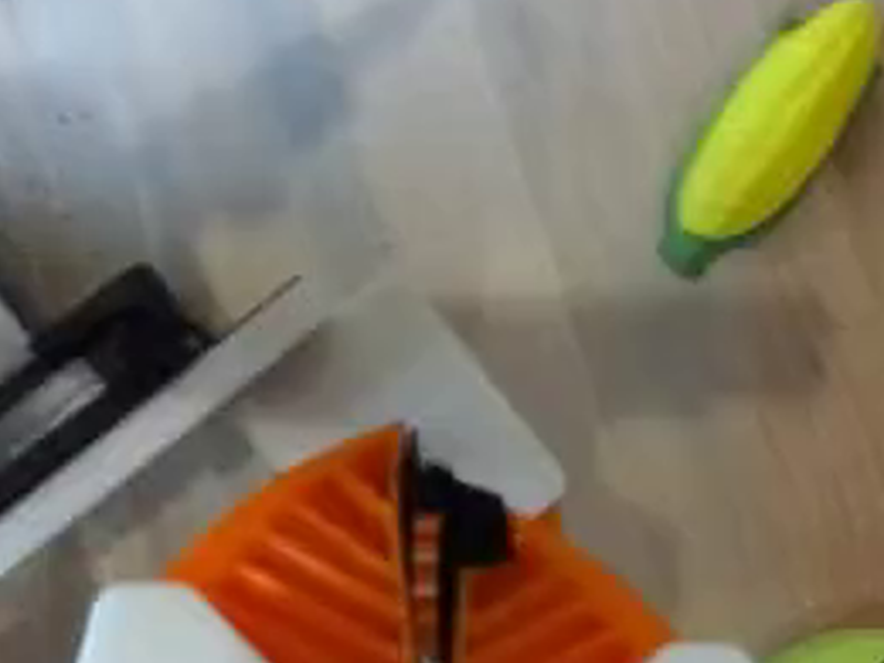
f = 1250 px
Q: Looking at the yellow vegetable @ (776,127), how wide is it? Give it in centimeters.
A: 3.4 cm
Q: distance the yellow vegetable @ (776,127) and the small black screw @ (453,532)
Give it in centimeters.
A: 22.0 cm
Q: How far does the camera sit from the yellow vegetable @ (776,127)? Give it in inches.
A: 13.8 in
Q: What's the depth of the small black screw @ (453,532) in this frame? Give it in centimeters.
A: 18.1 cm
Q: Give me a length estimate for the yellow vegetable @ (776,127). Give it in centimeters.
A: 9.4 cm
